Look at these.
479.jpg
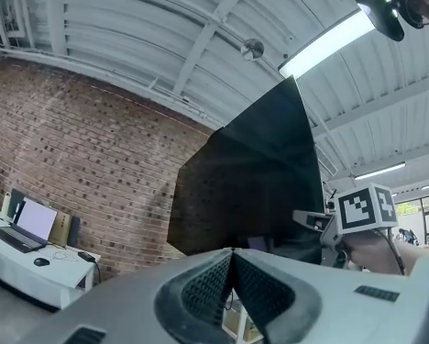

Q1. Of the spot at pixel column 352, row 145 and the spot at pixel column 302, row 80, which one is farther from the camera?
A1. The spot at pixel column 352, row 145

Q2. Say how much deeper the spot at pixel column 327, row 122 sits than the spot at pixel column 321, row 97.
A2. 0.3 m

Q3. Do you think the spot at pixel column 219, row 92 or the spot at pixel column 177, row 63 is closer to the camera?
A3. The spot at pixel column 177, row 63

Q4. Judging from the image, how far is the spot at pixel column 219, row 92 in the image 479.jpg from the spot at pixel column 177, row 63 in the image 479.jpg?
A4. 0.7 m

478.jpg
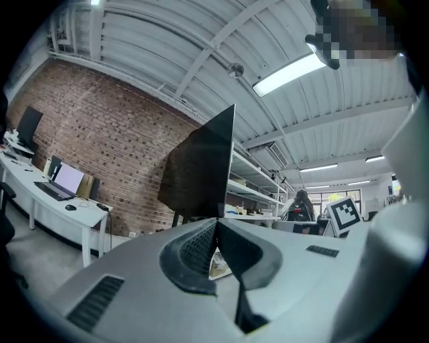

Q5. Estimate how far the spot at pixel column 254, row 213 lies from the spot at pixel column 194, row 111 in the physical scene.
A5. 2.3 m

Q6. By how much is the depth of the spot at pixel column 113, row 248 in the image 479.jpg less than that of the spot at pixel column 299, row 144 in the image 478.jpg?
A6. 1.1 m

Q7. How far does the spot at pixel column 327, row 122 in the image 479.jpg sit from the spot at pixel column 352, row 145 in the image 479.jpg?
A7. 0.9 m

